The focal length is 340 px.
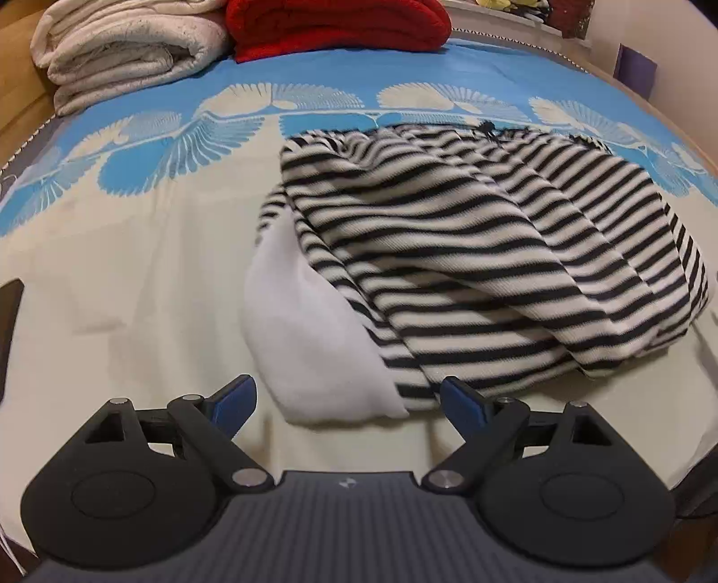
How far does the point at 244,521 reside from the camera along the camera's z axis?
0.153 feet

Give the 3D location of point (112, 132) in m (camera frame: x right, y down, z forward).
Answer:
(-0.462, -0.326, 0.465)

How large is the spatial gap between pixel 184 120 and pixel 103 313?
387mm

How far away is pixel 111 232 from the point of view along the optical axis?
29.8 centimetres

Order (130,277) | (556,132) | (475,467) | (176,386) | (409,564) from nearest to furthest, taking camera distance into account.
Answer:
(409,564), (475,467), (176,386), (130,277), (556,132)

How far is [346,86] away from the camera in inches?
20.53

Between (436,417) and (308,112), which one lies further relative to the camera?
(308,112)

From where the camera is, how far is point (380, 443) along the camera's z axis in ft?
0.607

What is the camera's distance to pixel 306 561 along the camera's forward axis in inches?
1.52

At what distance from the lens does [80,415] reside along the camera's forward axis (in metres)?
0.184

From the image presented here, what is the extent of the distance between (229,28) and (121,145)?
0.459 metres

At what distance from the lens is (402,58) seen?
664mm

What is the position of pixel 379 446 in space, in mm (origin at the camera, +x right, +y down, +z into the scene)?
(17, 86, 184)

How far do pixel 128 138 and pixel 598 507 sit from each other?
0.673 metres

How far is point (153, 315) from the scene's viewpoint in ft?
0.777

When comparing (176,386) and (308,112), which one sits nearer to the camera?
(176,386)

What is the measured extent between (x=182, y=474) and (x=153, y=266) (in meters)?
0.265

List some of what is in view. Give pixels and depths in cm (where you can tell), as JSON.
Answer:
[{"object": "blue-patterned bed", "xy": [112, 268], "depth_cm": 26.7}, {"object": "black-and-white striped knit garment", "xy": [471, 250]}]
